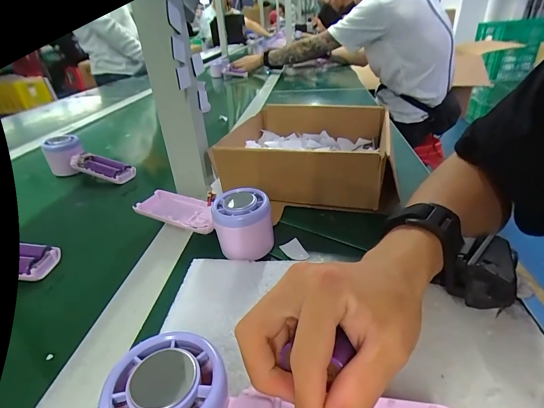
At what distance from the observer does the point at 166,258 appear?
325mm

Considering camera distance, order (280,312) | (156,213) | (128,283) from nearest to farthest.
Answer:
(280,312) → (128,283) → (156,213)

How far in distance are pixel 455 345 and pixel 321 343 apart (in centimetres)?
12.0

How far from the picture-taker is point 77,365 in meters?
0.23

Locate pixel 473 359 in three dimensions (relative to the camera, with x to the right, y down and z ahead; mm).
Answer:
(130, 100, 205)

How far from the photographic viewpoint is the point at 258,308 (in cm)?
16.9

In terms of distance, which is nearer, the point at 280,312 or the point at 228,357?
the point at 280,312

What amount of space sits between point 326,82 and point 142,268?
1.05 m

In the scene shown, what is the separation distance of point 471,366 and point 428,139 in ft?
3.93

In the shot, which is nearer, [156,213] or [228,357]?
[228,357]

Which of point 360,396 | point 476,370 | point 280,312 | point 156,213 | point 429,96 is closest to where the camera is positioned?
point 360,396

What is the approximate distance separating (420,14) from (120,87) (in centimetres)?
121.5

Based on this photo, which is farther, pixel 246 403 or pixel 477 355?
pixel 477 355

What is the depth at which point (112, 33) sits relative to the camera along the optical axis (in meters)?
1.36

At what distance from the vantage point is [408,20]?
3.607 ft

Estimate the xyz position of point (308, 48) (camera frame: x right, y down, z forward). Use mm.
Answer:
(137, -576, 1179)

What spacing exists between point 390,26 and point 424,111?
0.32 meters

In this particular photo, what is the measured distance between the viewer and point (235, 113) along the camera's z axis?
61.04 inches

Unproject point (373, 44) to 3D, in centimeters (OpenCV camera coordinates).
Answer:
(35.8, -56.1, 111.7)

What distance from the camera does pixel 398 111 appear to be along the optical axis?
117.5 cm

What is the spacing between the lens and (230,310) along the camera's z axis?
0.818 ft

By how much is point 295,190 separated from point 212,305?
18.1 centimetres

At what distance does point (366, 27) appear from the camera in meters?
1.06
